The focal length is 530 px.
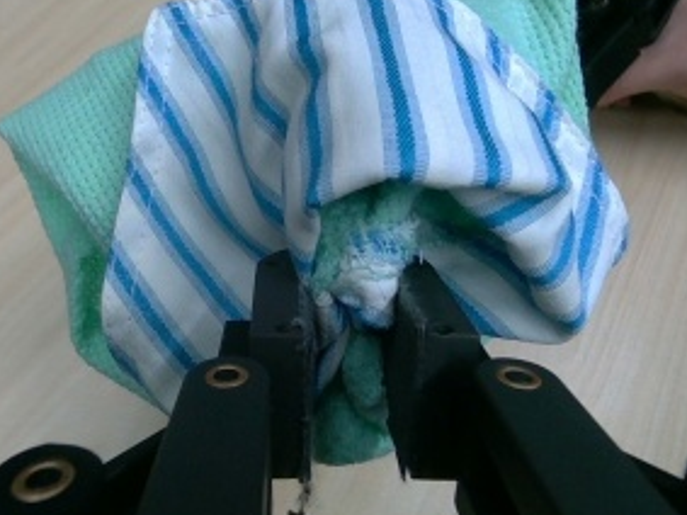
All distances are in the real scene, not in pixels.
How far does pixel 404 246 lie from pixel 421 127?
2.3cm

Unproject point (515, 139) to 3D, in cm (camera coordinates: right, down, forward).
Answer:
(2.7, -1.9, 8.6)

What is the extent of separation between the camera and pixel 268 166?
98 millimetres

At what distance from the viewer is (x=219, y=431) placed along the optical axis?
0.194 feet

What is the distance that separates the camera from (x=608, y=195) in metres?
0.102

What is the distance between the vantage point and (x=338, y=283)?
0.093 meters

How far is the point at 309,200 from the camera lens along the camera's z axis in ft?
0.270

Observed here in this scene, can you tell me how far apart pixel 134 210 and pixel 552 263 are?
0.256 ft

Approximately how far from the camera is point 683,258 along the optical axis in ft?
1.031

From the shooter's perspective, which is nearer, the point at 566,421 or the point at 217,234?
the point at 566,421

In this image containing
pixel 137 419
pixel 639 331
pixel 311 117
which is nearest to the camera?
pixel 311 117

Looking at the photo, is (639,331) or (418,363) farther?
(639,331)

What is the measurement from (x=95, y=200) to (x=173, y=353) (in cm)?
3.6

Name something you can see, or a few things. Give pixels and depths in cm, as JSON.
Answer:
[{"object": "bunched cloths", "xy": [350, 151], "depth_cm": 8.0}]

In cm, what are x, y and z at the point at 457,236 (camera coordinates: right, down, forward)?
(2.1, -0.4, 9.9)

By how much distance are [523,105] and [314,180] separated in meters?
0.037

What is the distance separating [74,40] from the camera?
1.038 feet

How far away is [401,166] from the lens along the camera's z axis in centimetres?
7.9
